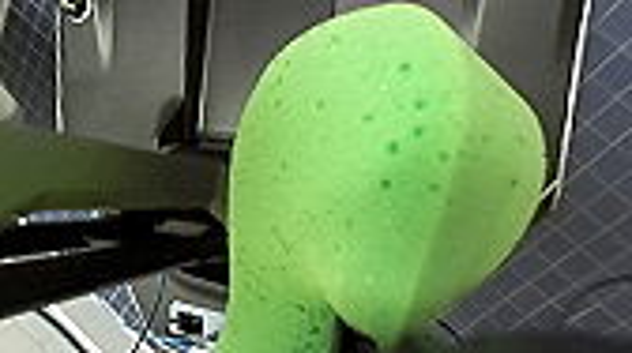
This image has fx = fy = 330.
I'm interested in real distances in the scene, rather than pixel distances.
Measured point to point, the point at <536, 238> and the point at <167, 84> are 48 centimeters apart.
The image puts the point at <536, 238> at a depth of 36 centimeters.
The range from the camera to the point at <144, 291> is 48 centimeters.
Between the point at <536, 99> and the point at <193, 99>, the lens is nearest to the point at <536, 99>.
